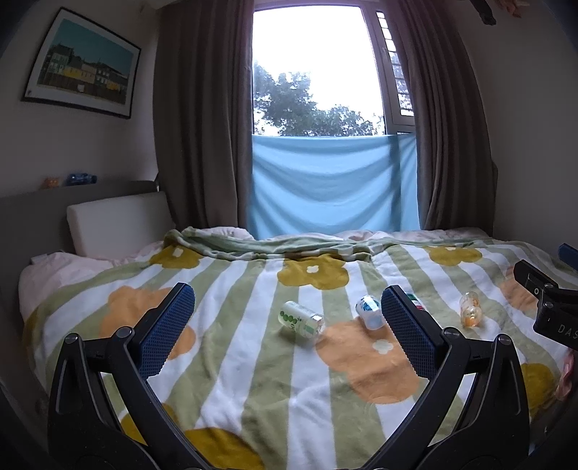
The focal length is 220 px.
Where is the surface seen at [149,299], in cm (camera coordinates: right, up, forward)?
(-36.0, -19.3, 47.3)

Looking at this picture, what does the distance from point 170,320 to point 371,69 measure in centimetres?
160.9

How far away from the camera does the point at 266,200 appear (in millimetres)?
1240

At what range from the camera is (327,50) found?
1138 millimetres

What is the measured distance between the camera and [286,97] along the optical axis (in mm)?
1223

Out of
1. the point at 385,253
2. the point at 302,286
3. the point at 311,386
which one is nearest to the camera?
the point at 311,386

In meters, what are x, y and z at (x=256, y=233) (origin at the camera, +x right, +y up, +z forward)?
(-0.181, -0.048, 1.249)

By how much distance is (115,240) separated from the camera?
705 mm

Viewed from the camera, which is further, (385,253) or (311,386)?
(385,253)

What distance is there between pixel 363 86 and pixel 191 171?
1.171 meters

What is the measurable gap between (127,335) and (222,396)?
1.057 feet

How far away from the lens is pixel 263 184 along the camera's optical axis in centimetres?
123.2

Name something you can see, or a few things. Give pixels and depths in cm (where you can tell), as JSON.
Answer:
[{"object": "red-and-green cup", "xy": [415, 302]}, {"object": "amber cup", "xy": [470, 313]}, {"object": "green-dotted cup", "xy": [302, 320], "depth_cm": 43.6}, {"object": "flowered blanket", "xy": [253, 380], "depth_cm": 32.0}, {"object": "blue-label cup", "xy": [369, 312], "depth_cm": 44.6}]

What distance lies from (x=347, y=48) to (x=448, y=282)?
4.905ft

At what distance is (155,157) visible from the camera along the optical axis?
114.8 cm

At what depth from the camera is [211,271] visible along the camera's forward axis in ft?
2.356

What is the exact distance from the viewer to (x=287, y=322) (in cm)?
45.9

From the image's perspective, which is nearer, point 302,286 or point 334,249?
point 302,286
